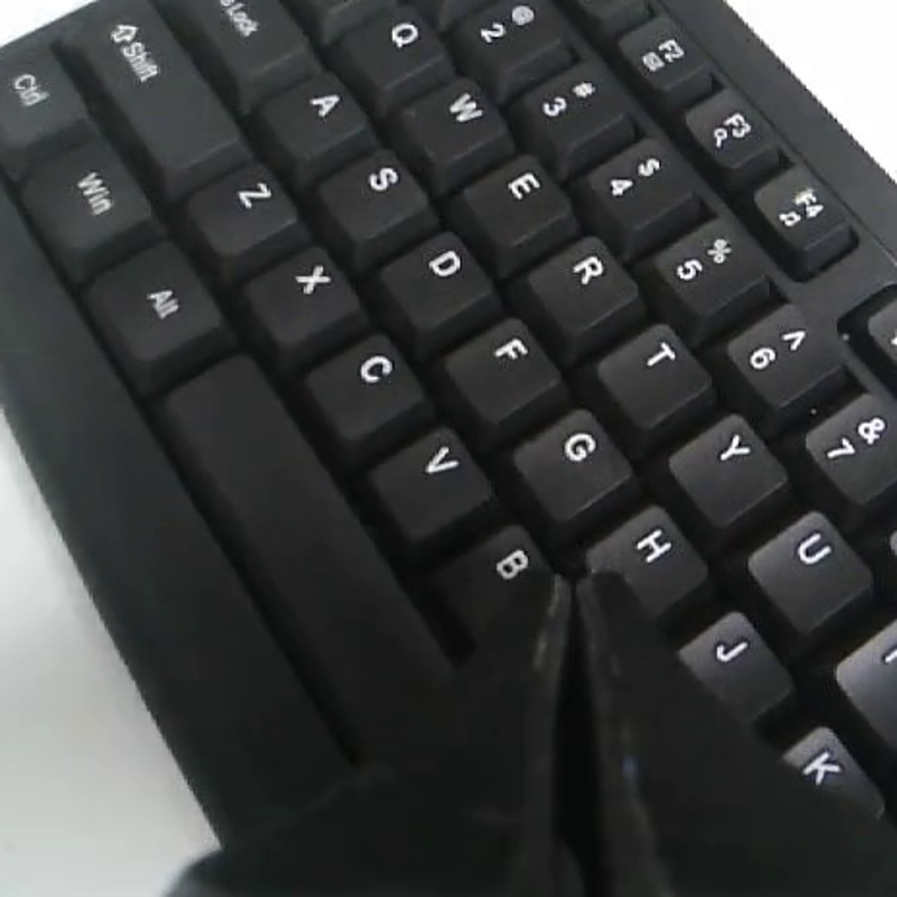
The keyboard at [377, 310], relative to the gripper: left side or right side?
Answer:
Left.
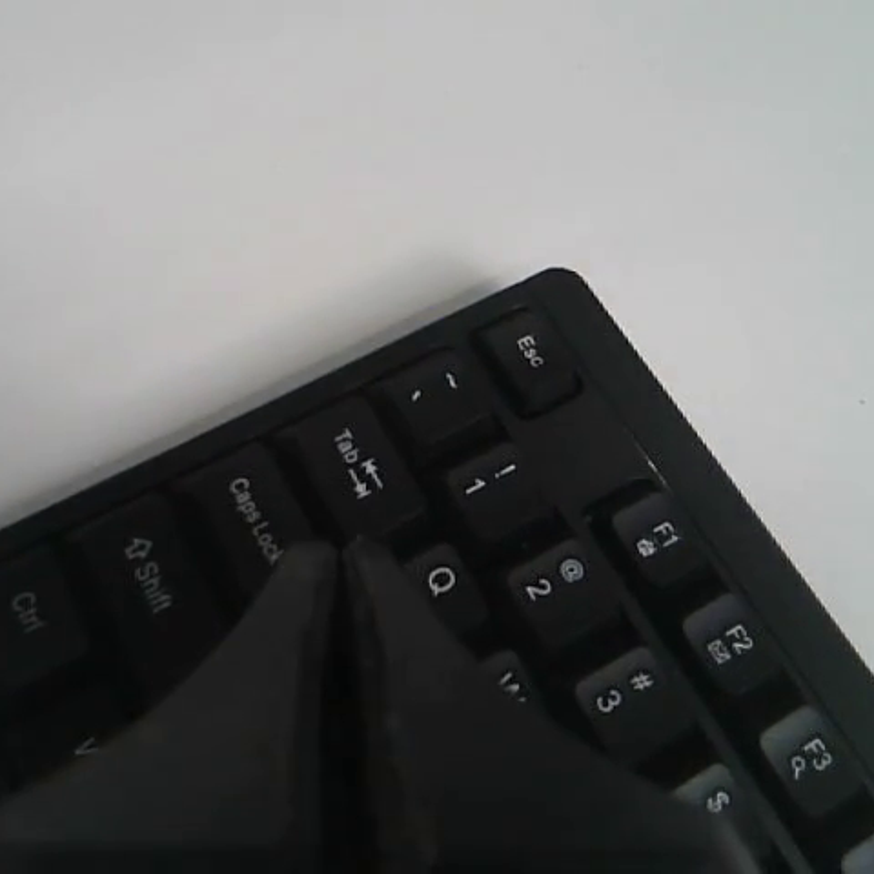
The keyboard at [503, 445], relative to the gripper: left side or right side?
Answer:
Right.
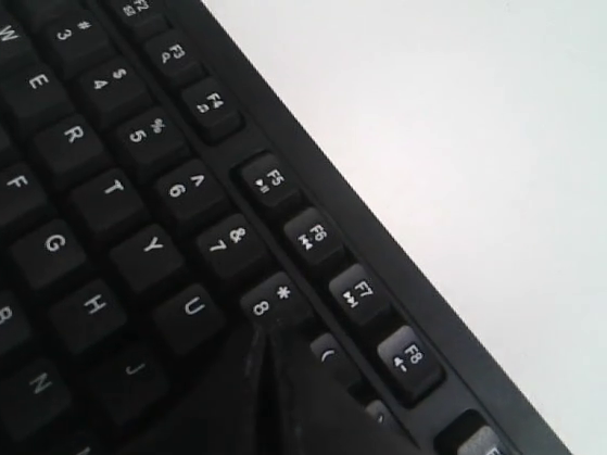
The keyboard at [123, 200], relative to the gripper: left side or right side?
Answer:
Left.
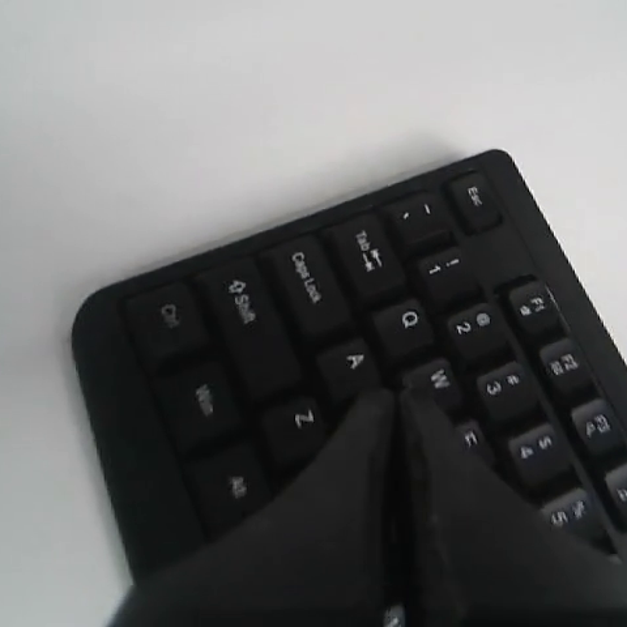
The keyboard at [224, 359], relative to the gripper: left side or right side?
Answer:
Left.
